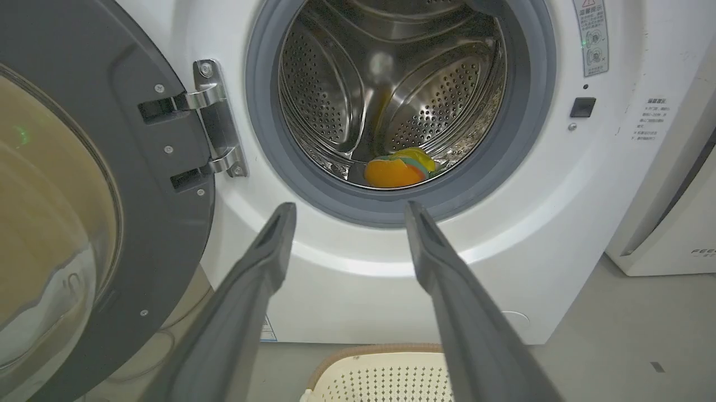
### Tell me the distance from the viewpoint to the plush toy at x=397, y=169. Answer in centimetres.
approximately 58.1 cm

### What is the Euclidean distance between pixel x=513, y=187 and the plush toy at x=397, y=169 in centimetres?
approximately 25.8 cm

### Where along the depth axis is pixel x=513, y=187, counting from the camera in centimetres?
approximately 35.4 cm

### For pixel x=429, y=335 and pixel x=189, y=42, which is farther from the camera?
pixel x=429, y=335

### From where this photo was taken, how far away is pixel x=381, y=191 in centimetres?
approximately 46.5 cm

